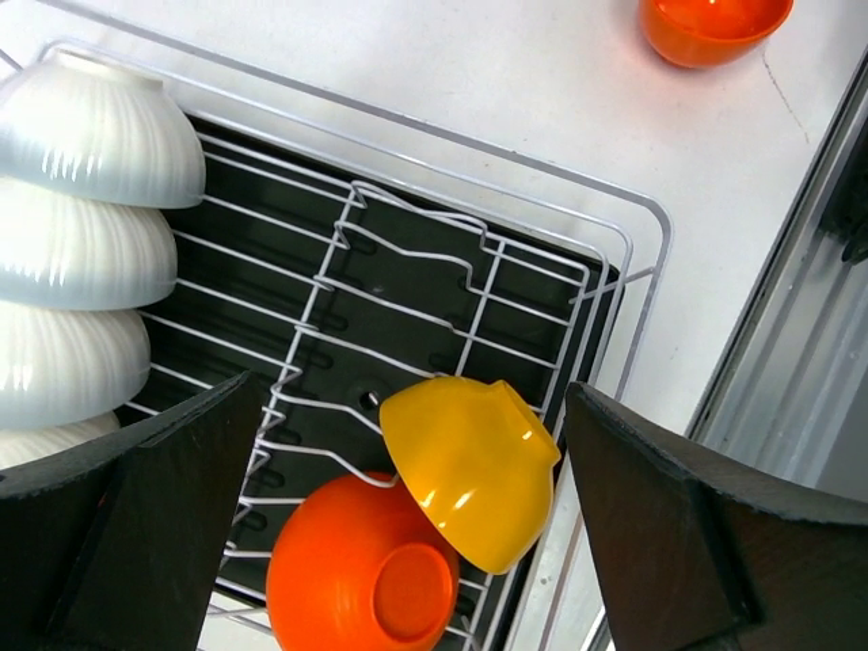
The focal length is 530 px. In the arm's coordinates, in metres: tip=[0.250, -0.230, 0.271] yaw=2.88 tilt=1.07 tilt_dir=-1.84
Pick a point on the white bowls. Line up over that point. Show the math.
White bowls: pixel (82, 129)
Spot straight below the gripper: (421, 409)
Gap right in the image ≈ -0.175 m
Gap up in the image ≈ 0.139 m
Image right, in the arm's axes = (cos(yaw), sin(yaw)) = (cos(2.88), sin(2.88)) = (-0.966, 0.259)
Image up, in the arm's axes = (-sin(yaw), cos(yaw)) = (-0.259, -0.966)
Move = gap right * image right + gap up * image up = -0.175 * (-0.966, 0.259) + 0.139 * (-0.259, -0.966) = (0.133, -0.180) m
Goal = tip + move = (0.250, -0.230) + (0.133, -0.180) = (0.383, -0.410) m
Distance to move = sqrt(0.133^2 + (-0.180)^2) = 0.224 m
Already lined up (within 0.02 m)? 0.224 >= 0.02, so no
